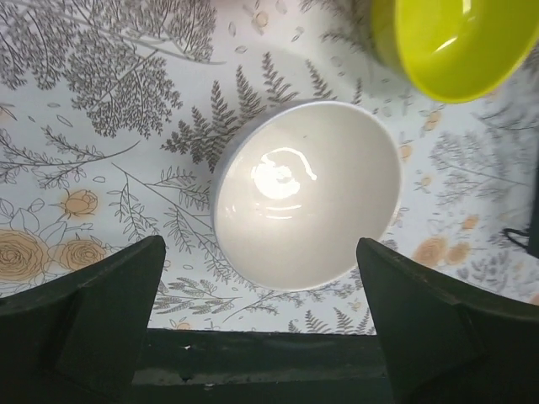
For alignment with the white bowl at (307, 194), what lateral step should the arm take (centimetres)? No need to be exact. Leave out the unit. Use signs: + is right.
3
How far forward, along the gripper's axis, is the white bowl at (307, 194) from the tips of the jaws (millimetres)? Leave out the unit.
84
